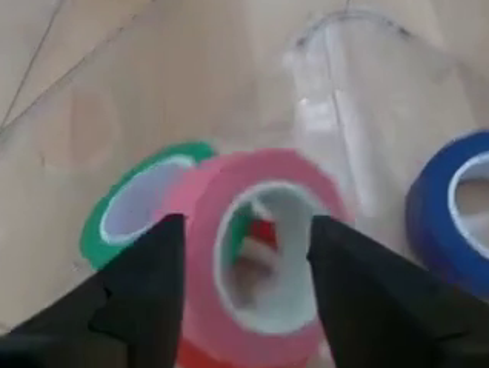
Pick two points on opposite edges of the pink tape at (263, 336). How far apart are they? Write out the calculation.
True size: about 5.9 cm
Edge pixels: (246, 155), (278, 367)
Size in pixels = sqrt((278 - 246)^2 + (367 - 155)^2) = 214 px
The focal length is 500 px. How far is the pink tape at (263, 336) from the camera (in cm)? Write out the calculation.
Depth = focal length * true size / size in pixels = 500 * 5.9 / 214 = 13.8 cm
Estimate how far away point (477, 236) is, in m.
0.203
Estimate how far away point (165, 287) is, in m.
0.077
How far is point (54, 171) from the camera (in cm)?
23.9
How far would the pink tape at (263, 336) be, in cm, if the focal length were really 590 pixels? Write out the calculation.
Depth = focal length * true size / size in pixels = 590 * 5.9 / 214 = 16.3 cm
